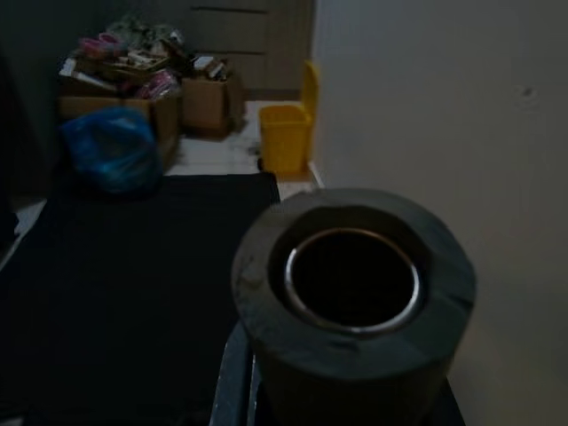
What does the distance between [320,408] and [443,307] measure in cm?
3.4

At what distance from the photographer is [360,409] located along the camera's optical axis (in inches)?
3.02

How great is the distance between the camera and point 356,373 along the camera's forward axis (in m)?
0.072

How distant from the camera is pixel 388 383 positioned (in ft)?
0.239

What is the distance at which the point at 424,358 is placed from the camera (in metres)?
0.073

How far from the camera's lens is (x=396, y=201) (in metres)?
0.076

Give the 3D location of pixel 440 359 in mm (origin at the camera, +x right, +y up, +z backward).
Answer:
(32, -30, -73)

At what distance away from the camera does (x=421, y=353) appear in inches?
2.89

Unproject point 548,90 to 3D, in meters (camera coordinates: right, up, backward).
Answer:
(0.313, 0.143, -0.429)

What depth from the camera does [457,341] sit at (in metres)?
0.075

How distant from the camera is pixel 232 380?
0.269 ft

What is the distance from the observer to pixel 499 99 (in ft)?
1.659

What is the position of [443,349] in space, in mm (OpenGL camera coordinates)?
(32, -28, -74)
